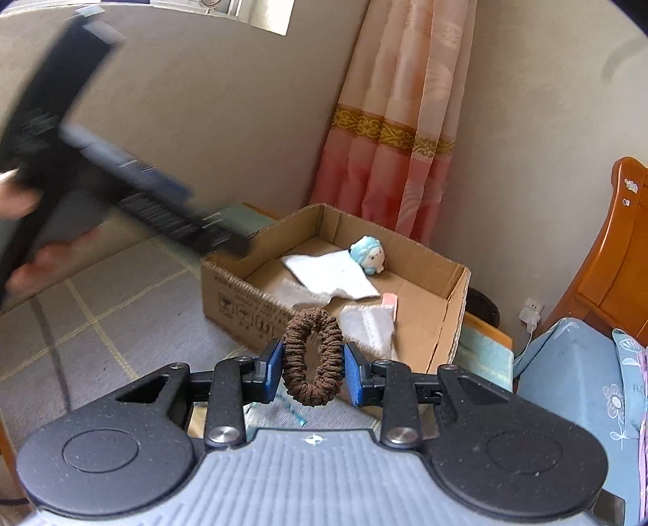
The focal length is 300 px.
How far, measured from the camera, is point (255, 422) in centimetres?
24.2

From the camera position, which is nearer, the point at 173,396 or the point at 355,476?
the point at 355,476

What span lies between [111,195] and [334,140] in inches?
28.96

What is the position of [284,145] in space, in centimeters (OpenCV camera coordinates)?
(-6.6, -30.4, 64.3)

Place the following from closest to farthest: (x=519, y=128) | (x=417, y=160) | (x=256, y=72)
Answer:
(x=256, y=72) → (x=417, y=160) → (x=519, y=128)

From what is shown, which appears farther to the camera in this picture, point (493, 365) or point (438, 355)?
point (493, 365)

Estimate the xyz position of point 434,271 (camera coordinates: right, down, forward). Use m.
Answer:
(0.180, -0.010, 0.425)

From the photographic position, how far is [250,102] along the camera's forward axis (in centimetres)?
49.0

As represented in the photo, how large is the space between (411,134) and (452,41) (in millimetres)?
308

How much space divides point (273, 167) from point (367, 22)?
496 millimetres

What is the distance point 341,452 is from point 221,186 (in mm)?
563

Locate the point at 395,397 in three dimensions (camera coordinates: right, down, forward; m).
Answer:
(0.022, 0.032, 0.074)

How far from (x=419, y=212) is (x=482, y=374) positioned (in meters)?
0.605

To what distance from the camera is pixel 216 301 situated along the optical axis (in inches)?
11.78

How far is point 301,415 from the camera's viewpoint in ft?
0.843

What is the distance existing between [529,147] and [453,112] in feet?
1.250

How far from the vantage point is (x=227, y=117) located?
46.6 centimetres

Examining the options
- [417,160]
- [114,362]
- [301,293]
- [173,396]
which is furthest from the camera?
[417,160]

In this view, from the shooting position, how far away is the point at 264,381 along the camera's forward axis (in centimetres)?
9.3

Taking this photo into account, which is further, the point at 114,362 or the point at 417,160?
the point at 417,160

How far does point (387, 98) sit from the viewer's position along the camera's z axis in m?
0.648

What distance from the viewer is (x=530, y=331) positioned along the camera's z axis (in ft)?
3.176

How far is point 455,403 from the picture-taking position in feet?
0.220
